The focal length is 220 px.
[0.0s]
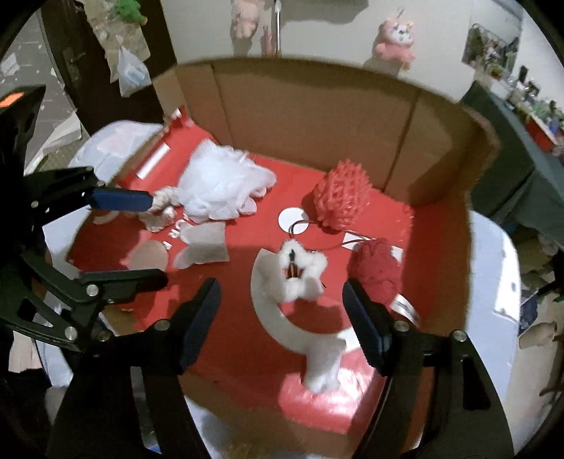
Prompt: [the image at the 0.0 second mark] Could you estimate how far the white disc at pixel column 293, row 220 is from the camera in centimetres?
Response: Around 23.2 cm.

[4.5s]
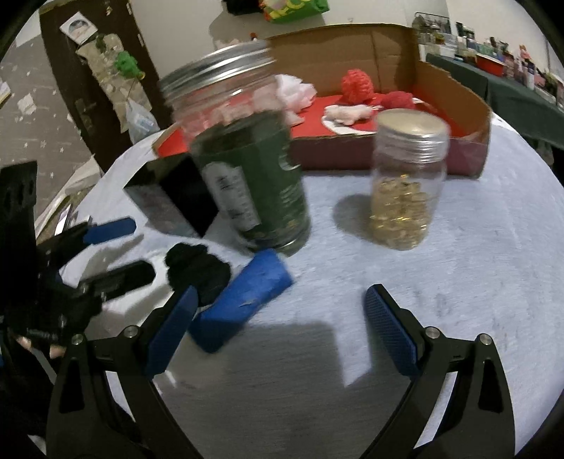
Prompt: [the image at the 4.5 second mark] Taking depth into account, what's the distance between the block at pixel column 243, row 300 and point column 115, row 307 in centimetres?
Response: ~14.3 cm

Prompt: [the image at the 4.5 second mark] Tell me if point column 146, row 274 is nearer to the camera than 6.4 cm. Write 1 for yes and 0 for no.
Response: 0

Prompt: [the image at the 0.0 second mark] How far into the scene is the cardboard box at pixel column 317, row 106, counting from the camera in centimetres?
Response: 19.6 cm.

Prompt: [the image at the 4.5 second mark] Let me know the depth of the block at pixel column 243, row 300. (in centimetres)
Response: Somewhere near 11.4 cm.

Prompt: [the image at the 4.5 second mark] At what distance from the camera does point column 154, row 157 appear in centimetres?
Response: 38.1 cm or so.

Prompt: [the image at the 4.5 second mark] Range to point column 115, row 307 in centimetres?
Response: It's about 15.1 cm away.

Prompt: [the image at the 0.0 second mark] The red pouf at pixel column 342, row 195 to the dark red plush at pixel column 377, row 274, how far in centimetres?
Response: Around 7.5 cm, point to point.

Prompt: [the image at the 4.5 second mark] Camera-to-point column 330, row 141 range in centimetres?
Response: Around 15.8 cm.

